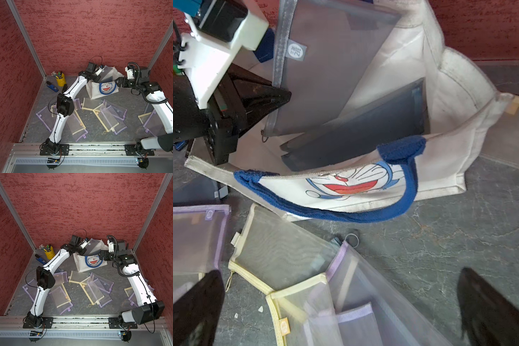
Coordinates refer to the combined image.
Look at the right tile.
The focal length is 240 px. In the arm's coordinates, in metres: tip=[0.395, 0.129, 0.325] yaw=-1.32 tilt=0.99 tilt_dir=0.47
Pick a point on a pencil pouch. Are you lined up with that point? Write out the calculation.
Pencil pouch: at (323, 62)
Spot straight below the gripper: (400, 286)
Offset right in the picture ≈ -0.042 m
Offset up in the picture ≈ 0.208 m
Picture right, in the arm's axes = (cos(yaw), sin(yaw)) = (cos(-1.32), sin(-1.32)) = (0.248, -0.969)
Picture up, in the arm's axes = (-sin(yaw), cos(yaw)) = (0.969, 0.248)
Move = offset right × picture right + offset up × picture up = -0.042 × (0.248, -0.969) + 0.208 × (0.969, 0.248) = (0.191, 0.092) m
New position = tip + move = (0.395, 0.129) + (0.191, 0.092) = (0.586, 0.221) m
Length of the move = √(0.191² + 0.092²) = 0.212 m
Lined up (within 0.02 m)? 0.212 ≥ 0.02, so no
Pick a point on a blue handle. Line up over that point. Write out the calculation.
Blue handle: at (361, 216)
Spot straight below the gripper: (400, 286)
Offset right in the picture ≈ -0.040 m
Offset up in the picture ≈ 0.082 m
Picture right, in the arm's axes = (cos(yaw), sin(yaw)) = (cos(-1.32), sin(-1.32)) = (0.248, -0.969)
Picture up, in the arm's axes = (-sin(yaw), cos(yaw)) = (0.969, 0.248)
Move = offset right × picture right + offset up × picture up = -0.040 × (0.248, -0.969) + 0.082 × (0.969, 0.248) = (0.070, 0.059) m
New position = tip + move = (0.395, 0.129) + (0.070, 0.059) = (0.465, 0.188) m
Length of the move = √(0.070² + 0.059²) = 0.092 m
Lined up already (within 0.02 m)? 0.092 ≥ 0.02, so no
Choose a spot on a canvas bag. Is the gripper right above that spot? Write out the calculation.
Canvas bag: at (453, 88)
Spot straight below the gripper: (400, 286)
Offset right in the picture ≈ 0.085 m
Offset up in the picture ≈ 0.162 m
Picture right, in the arm's axes = (cos(yaw), sin(yaw)) = (cos(-1.32), sin(-1.32)) = (0.248, -0.969)
Picture up, in the arm's axes = (-sin(yaw), cos(yaw)) = (0.969, 0.248)
Move = offset right × picture right + offset up × picture up = 0.085 × (0.248, -0.969) + 0.162 × (0.969, 0.248) = (0.178, -0.042) m
New position = tip + move = (0.395, 0.129) + (0.178, -0.042) = (0.573, 0.087) m
Length of the move = √(0.178² + (-0.042)²) = 0.183 m
Lined up (within 0.02 m)? 0.183 ≥ 0.02, so no
